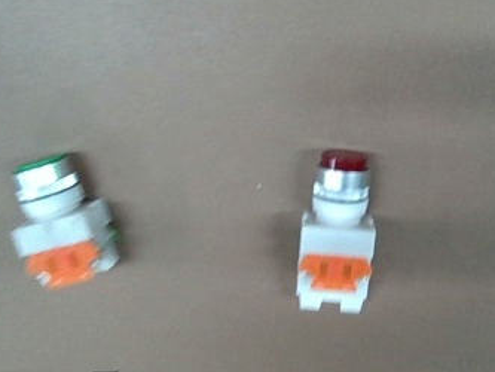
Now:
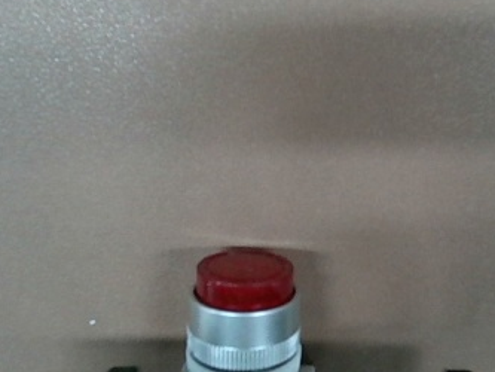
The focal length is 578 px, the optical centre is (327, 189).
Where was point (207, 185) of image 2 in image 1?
[321, 116]
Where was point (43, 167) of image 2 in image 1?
[242, 104]
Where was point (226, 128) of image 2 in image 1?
[333, 88]
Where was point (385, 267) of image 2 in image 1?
[408, 162]
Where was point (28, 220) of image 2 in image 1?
[231, 131]
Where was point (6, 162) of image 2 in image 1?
[224, 101]
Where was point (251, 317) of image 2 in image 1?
[347, 175]
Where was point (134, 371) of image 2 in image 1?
on the gripper
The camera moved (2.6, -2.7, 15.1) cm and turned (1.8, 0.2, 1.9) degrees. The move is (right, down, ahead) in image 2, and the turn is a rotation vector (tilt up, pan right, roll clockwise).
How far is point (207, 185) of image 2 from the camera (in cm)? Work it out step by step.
Match in image 1: (321, 116)
Lens distortion: small
Without the rotation = (321, 116) rotated by (-1.8, -0.2, -1.9) degrees = (317, 135)
Disparity in x = 317 - 207 = 110 px
Pixels from centre = 317 - 327 = -10 px
Depth = (focal length * move right - pixels from centre * move ahead) / disparity = (578 * 2.6 - (-10) * 15.1) / 110 = (1502.8 - (-151)) / 110 = 1653.8 / 110 = 15.0 cm
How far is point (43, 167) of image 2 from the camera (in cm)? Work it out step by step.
Match in image 1: (242, 104)
Lens distortion: small
Without the rotation = (242, 104) rotated by (-1.8, -0.2, -1.9) degrees = (238, 125)
Disparity in x = 238 - 43 = 195 px
Pixels from centre = 238 - 327 = -89 px
Depth = (focal length * move right - pixels from centre * move ahead) / disparity = (578 * 2.6 - (-89) * 15.1) / 195 = (1502.8 - (-1343.9)) / 195 = 2846.7 / 195 = 14.6 cm
